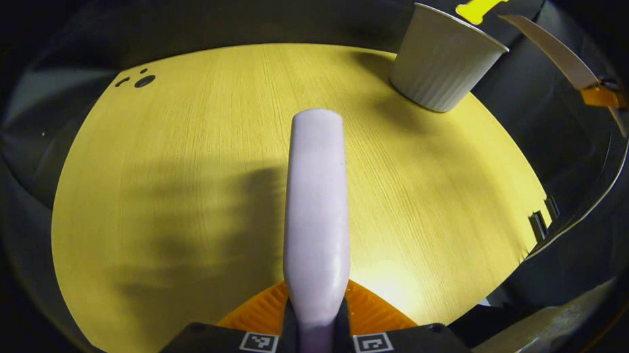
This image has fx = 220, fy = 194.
Prompt: Going by depth from the camera, is the spot at pixel (390, 164) the nearer one relative to the spot at pixel (308, 167)?
Response: no

Prompt: Does the spot at pixel (442, 69) fall at a range of less than 11 cm from the camera?
Response: no

Prompt: I want to know how far the spot at pixel (282, 28) is from the camera.
Response: approximately 35.0 cm

Prompt: Along the camera's viewing axis, how much farther is the spot at pixel (463, 144) than the spot at pixel (420, 163)?
Response: approximately 4.1 cm

Prompt: Where along the depth axis is the spot at pixel (395, 32), counting from the camera?
Response: approximately 37.7 cm

Prompt: From the spot at pixel (308, 167), how far is the spot at pixel (420, 163)?
Response: approximately 20.5 cm

